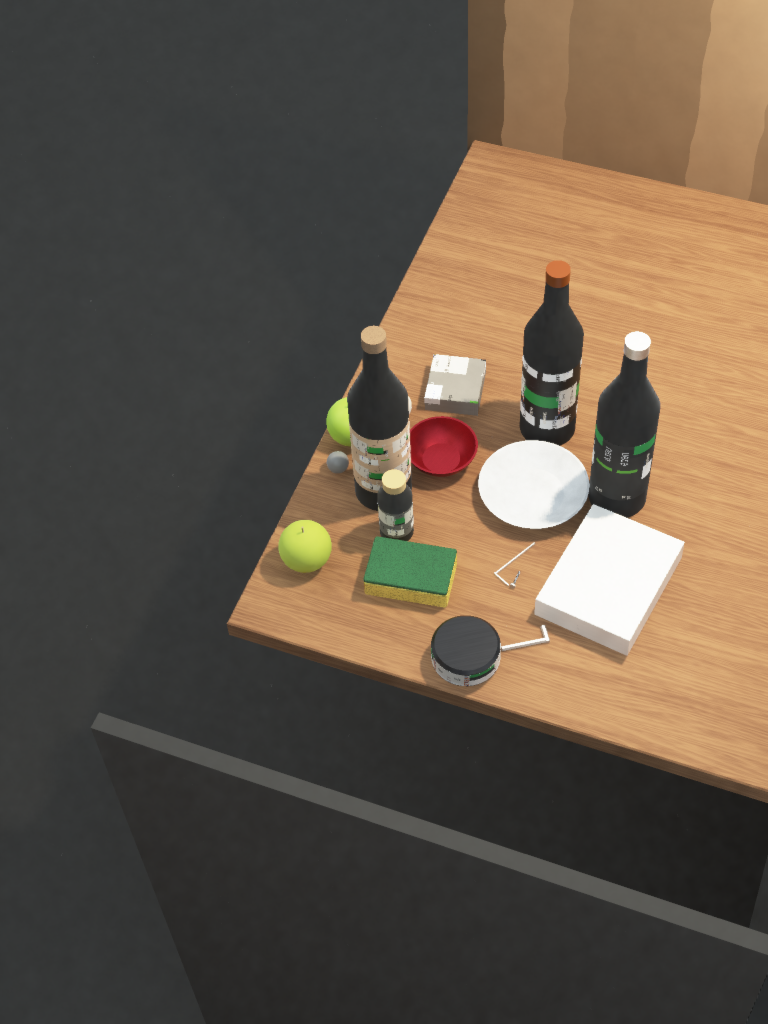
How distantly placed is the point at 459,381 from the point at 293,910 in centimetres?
74.5

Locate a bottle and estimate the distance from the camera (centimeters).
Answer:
(395, 507), 201.0 centimeters

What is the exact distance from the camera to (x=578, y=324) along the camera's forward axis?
6.606ft

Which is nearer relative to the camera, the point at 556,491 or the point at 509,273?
the point at 556,491

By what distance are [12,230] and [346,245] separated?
2.634 feet

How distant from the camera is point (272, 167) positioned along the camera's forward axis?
390.2 centimetres

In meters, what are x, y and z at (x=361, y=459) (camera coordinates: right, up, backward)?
(-0.029, 0.067, -2.030)

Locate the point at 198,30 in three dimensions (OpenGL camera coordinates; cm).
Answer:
(-49.1, 127.5, -423.0)

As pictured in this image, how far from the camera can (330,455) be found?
6.993 feet

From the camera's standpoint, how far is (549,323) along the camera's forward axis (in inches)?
78.26

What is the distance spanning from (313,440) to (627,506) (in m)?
1.414

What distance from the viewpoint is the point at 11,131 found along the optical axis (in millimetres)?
4019

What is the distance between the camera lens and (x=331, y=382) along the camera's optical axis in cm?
348.6

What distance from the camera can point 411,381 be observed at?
2238 mm

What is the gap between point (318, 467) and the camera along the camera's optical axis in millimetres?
2154

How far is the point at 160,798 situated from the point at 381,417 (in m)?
0.527

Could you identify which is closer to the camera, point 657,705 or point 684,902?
point 657,705

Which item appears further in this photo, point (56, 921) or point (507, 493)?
point (56, 921)
